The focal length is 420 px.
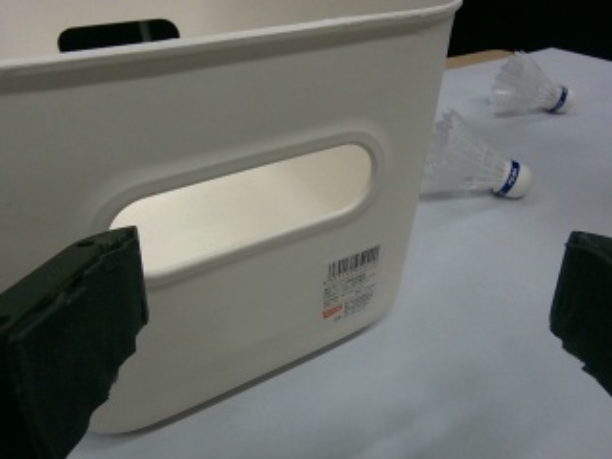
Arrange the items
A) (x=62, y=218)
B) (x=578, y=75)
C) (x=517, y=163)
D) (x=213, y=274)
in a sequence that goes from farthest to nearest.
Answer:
(x=578, y=75) → (x=517, y=163) → (x=213, y=274) → (x=62, y=218)

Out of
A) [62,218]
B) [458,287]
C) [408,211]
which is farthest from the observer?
[458,287]

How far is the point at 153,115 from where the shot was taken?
0.326 feet

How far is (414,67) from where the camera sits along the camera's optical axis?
131 mm

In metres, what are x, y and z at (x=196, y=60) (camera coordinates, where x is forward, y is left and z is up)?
(0.097, 0.026, 0.040)

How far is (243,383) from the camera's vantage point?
18.5cm

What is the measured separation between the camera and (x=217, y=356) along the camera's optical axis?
15.8cm

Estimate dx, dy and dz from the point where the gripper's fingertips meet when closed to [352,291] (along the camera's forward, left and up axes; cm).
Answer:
(6.5, -0.9, -2.0)

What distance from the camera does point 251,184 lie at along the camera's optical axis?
12.32 inches

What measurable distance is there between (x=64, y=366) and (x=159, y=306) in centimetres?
7.1

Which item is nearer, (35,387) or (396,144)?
(35,387)

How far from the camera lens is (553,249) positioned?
25.6 cm

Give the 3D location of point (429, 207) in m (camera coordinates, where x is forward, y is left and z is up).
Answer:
(0.292, -0.087, 0.016)

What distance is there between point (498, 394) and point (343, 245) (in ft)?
0.323

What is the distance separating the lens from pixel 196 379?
16.0cm

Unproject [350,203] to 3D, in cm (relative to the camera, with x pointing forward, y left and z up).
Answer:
(15.1, -1.6, 0.9)

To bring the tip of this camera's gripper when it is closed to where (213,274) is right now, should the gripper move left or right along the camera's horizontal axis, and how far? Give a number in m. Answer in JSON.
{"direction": "left", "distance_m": 0.041}

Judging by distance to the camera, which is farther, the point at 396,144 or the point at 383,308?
the point at 383,308

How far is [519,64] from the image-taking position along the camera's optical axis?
0.407 metres

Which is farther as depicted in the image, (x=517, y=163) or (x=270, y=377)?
(x=517, y=163)

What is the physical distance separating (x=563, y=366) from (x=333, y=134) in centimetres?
15.8

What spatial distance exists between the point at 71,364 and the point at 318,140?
0.089 m

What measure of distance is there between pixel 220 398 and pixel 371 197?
10.9 centimetres

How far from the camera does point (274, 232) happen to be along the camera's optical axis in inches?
5.54

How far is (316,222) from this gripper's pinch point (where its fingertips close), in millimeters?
35

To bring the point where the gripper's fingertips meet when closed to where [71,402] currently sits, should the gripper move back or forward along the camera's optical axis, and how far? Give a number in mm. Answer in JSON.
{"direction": "back", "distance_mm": 48}

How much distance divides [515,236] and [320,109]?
19.9 centimetres
